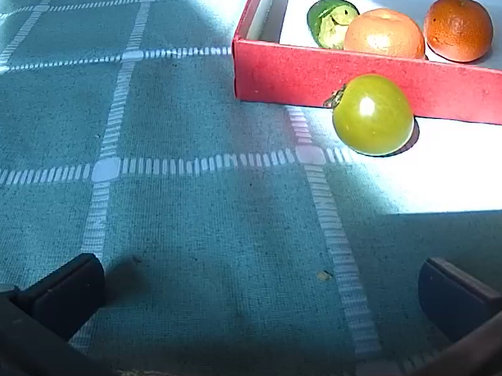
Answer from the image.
Planning a pinch grasp on the yellow-green tomato: how wide is it? Reply in plain English.
Probably around 1.4 in.
Tell which is farther away: the yellow-green tomato or the shallow red cardboard tray. Reply in plain English.
It would be the shallow red cardboard tray.
